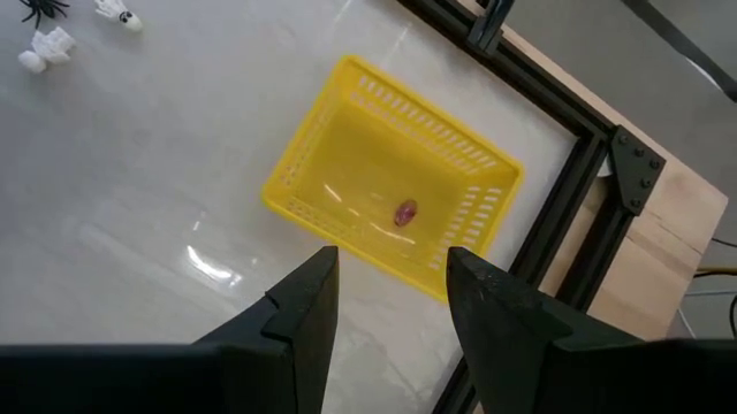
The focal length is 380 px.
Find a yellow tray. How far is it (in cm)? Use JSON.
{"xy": [380, 153], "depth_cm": 30.2}
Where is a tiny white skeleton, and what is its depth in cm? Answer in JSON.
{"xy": [52, 45], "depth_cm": 24.7}
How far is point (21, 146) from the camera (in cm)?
25.2
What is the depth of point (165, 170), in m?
0.272
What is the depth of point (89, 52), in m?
0.260
